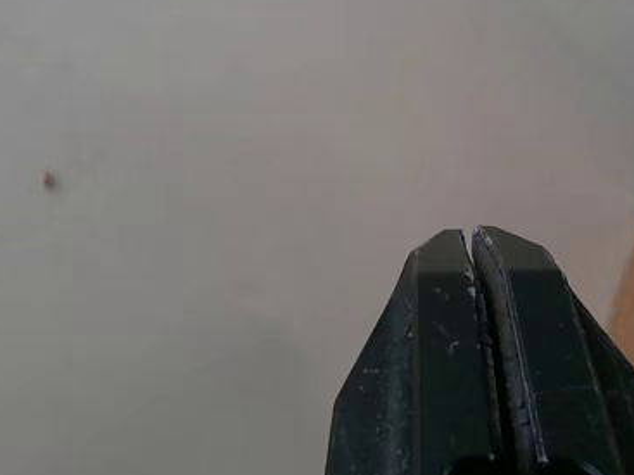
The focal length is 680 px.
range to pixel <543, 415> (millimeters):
59
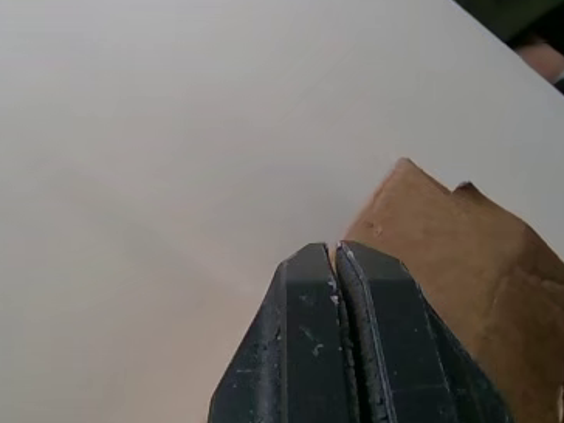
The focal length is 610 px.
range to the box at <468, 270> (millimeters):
131
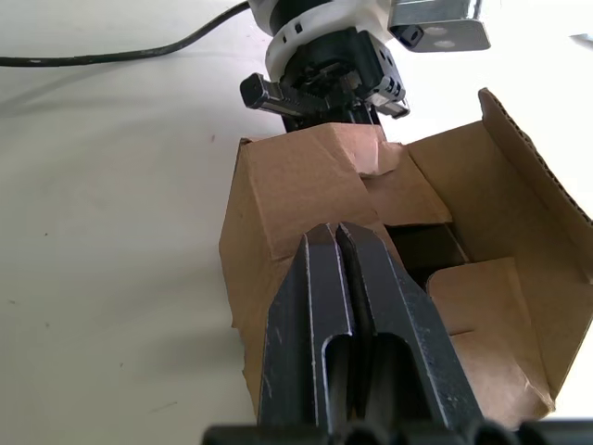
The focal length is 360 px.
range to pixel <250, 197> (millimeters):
114
